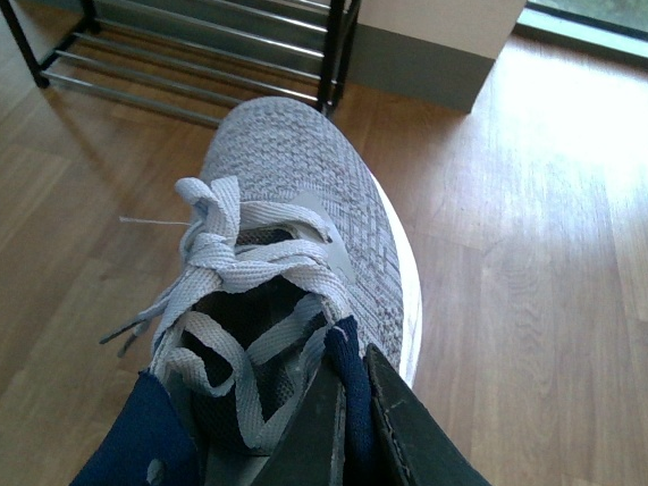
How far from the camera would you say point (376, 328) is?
13.5 cm

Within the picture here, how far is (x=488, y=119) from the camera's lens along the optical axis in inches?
36.96

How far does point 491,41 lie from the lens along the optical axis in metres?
0.83

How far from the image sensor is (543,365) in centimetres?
64.3

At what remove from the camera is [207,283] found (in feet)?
0.35

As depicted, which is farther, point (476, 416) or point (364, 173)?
point (476, 416)

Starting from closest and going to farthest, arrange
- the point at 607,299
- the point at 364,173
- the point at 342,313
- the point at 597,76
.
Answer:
1. the point at 342,313
2. the point at 364,173
3. the point at 607,299
4. the point at 597,76

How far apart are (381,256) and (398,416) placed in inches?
3.38

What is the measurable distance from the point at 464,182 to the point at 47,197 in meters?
0.69

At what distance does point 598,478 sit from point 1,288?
81.1 centimetres

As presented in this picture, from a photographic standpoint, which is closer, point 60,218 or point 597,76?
point 60,218

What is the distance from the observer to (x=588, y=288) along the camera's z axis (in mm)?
736

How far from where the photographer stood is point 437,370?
0.61 meters

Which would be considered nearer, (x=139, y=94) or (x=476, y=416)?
(x=476, y=416)

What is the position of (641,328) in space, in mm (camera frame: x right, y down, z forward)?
(502, 135, 710)

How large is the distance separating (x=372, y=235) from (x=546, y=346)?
610 millimetres

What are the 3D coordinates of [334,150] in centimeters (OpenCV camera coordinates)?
(0.4, -3.9, 19.2)

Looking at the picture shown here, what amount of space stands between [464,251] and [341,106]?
1.213ft

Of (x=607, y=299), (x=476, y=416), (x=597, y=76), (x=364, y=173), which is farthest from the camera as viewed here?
(x=597, y=76)

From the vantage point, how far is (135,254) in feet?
2.10

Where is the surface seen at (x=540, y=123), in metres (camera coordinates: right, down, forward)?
(0.458, -0.253, 0.965)

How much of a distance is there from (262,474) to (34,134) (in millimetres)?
844

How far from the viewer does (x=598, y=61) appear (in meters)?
1.16
